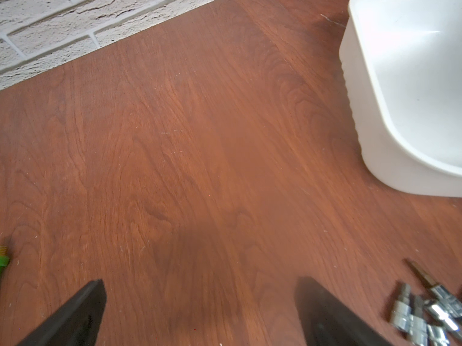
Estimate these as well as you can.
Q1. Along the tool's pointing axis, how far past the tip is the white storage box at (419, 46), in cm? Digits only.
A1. 24.5

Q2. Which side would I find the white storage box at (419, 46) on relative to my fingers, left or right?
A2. right

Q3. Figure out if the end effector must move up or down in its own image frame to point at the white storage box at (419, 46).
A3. up

